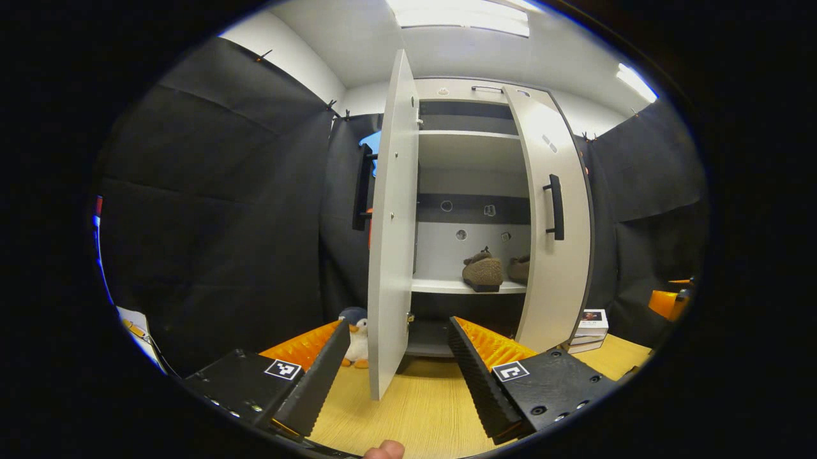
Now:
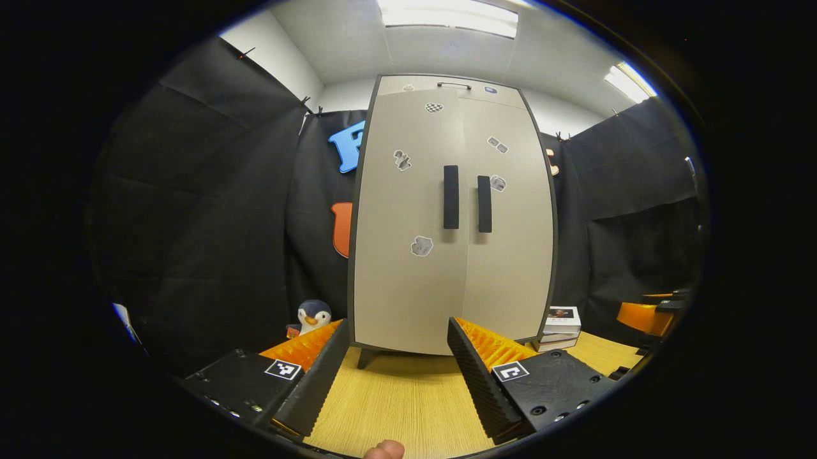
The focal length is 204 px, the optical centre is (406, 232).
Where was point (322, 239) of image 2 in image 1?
[358, 244]
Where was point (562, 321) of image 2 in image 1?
[591, 324]
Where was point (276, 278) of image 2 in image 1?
[310, 282]
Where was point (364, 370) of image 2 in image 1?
[402, 374]
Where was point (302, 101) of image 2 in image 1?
[329, 104]
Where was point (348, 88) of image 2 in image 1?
[372, 90]
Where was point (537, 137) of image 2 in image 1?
[571, 138]
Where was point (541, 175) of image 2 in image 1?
[574, 176]
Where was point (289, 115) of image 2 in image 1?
[317, 119]
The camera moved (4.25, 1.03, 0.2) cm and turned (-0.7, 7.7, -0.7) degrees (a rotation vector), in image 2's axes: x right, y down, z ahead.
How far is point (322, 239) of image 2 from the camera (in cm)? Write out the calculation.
Match in image 1: (358, 244)
Lens distortion: small
Without the rotation = (358, 244) rotated by (0.7, -7.7, 0.7) degrees = (328, 241)
Shift in x = 328 − 322 = 6 px, too small to triangulate
Depth ≈ 95.0 cm
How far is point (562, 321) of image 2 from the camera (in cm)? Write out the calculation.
Match in image 1: (591, 324)
Lens distortion: too large to triangulate
Depth ≈ 50.0 cm
